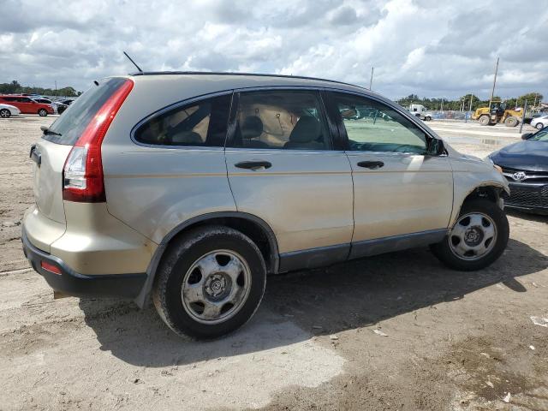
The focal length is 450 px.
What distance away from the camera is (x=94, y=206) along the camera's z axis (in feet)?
8.73

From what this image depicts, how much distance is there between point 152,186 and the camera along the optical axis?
280 centimetres

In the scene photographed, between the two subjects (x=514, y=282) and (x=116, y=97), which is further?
(x=514, y=282)

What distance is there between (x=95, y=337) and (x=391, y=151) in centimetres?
282

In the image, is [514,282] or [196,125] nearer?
[196,125]

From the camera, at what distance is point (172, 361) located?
3002mm

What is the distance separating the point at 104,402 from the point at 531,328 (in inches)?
126

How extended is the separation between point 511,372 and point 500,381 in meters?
0.16

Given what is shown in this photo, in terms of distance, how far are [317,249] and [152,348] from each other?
141 centimetres

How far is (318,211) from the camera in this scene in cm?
347

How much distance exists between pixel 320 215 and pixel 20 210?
4.99 meters

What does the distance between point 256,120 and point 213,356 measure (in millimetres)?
1690

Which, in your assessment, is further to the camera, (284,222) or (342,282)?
(342,282)

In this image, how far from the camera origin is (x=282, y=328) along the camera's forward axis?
11.4 feet

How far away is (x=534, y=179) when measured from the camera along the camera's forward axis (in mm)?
6703

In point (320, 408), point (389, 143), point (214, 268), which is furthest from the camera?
point (389, 143)

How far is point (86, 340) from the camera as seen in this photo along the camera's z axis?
321cm

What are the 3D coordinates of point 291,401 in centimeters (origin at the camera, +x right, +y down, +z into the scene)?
(10, 115, 266)

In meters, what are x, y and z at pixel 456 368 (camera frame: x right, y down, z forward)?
(1.22, 1.09, 3.03)

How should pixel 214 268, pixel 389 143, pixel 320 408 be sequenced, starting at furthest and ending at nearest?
1. pixel 389 143
2. pixel 214 268
3. pixel 320 408

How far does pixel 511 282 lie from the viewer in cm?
451

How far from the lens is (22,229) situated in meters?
3.25

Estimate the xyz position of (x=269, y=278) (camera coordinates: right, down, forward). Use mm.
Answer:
(-46, 711, 4398)
